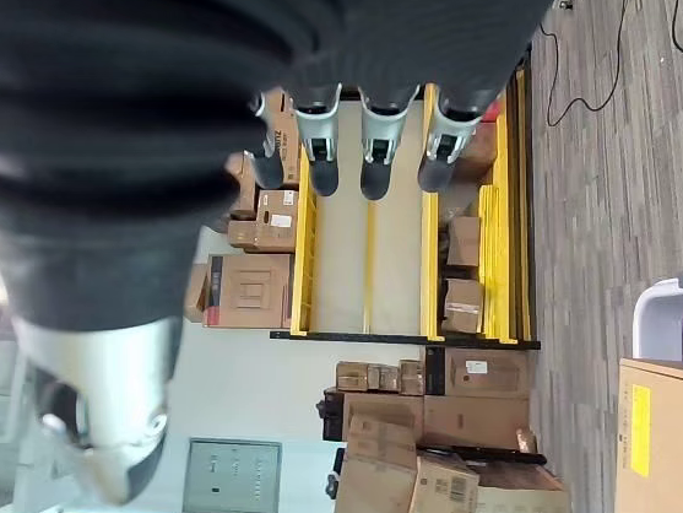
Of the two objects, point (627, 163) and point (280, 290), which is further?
point (280, 290)

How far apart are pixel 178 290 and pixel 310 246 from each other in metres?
2.173

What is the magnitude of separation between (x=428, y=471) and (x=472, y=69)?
1.682 metres

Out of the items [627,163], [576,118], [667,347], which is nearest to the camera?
[667,347]

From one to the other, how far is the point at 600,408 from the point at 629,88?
1022 millimetres

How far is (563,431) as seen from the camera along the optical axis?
4.953ft

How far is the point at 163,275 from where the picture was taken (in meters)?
0.072

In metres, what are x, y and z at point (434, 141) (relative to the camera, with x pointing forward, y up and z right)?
(0.156, 0.044, 0.036)

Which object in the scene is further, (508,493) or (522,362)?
(522,362)

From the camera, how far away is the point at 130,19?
0.151 ft

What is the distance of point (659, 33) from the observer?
1152 millimetres

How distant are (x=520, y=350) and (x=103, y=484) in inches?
79.98

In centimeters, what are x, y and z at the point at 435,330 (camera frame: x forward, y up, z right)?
(183.7, -35.5, 44.7)

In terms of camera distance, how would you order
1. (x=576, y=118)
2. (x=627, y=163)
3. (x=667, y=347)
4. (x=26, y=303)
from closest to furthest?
(x=26, y=303)
(x=667, y=347)
(x=627, y=163)
(x=576, y=118)

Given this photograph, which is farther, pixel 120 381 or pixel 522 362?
pixel 522 362

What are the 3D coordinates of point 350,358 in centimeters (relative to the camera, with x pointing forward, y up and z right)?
(214.7, -57.9, 4.6)

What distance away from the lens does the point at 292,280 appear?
2.169 metres

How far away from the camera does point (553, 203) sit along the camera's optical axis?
172.9cm

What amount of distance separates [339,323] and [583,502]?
129.9cm

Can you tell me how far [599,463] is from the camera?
1276 millimetres

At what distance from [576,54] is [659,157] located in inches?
28.27

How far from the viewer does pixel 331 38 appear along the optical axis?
7.3cm

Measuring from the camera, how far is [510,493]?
4.798ft
